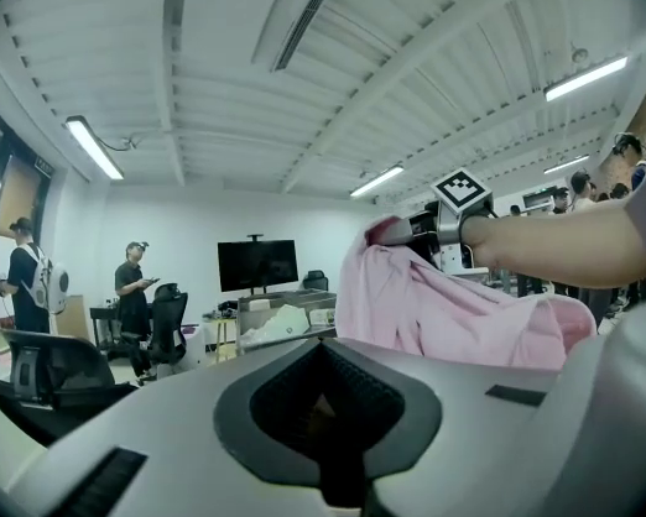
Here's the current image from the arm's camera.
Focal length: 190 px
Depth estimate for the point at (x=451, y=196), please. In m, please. 0.21 metres
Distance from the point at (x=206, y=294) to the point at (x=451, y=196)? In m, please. 3.27 metres
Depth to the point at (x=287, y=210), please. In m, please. 3.54 metres
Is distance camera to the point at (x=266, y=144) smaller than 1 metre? no
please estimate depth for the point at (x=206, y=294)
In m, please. 2.69 metres
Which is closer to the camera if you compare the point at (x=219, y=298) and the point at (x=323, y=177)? the point at (x=219, y=298)
